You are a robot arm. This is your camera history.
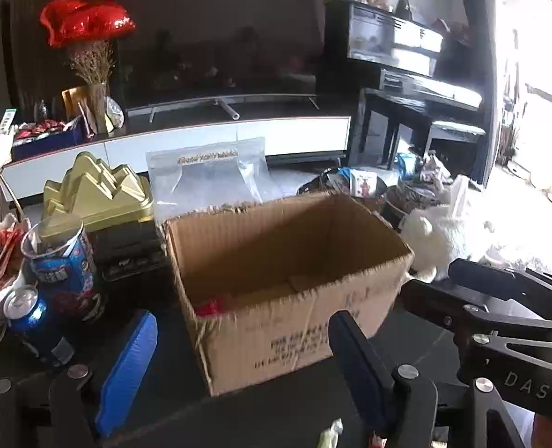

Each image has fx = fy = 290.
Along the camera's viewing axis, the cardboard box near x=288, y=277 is 0.430 meters out.
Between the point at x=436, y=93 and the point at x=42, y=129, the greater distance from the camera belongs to the point at x=436, y=93.
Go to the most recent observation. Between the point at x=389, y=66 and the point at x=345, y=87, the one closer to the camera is the point at x=389, y=66.
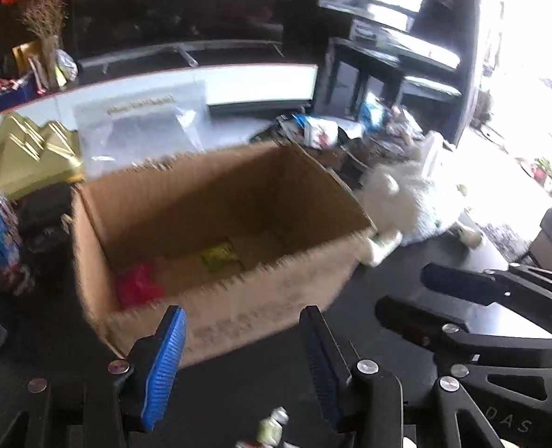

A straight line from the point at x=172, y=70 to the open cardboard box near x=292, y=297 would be 1.221 meters long.
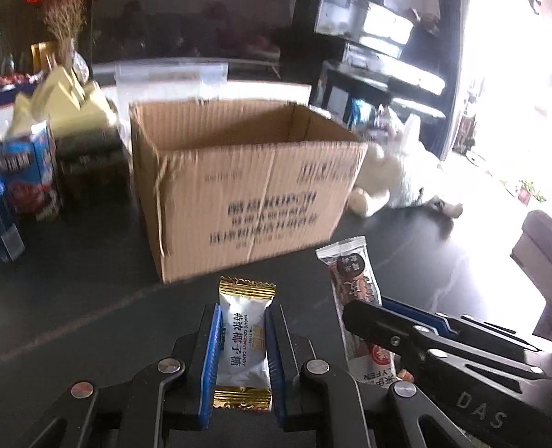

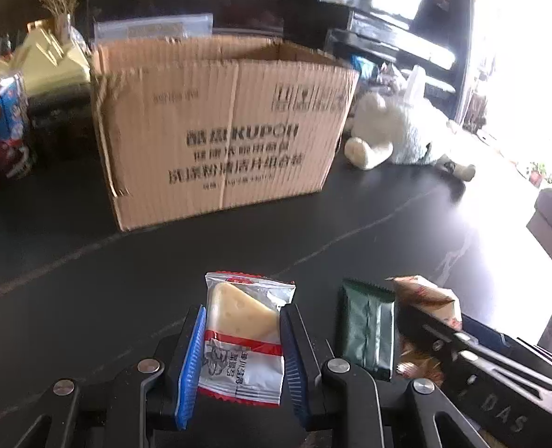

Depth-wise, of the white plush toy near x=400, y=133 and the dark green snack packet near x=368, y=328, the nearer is the dark green snack packet.
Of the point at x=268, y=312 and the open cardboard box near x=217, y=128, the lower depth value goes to the point at x=268, y=312.
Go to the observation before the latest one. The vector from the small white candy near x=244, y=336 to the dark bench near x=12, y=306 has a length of 0.287 meters.
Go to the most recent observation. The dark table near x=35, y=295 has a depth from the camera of 0.172 meters.
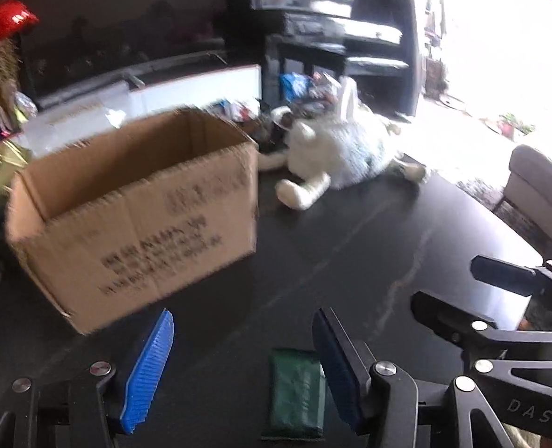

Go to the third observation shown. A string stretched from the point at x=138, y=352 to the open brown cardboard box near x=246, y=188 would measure 0.181 meters.
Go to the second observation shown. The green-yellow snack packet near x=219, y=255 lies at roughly 0.359 meters from the camera.
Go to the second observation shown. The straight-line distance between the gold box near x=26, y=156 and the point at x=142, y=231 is 0.222 meters.
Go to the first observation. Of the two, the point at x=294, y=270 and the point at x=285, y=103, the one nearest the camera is the point at x=294, y=270.
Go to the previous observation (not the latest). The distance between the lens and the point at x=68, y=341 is 0.157 meters.
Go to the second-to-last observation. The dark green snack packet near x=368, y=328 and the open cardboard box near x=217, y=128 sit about 0.197 meters from each other.
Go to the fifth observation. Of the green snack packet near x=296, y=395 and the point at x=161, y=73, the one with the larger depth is the point at x=161, y=73.
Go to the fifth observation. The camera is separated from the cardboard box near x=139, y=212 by 0.214 meters.
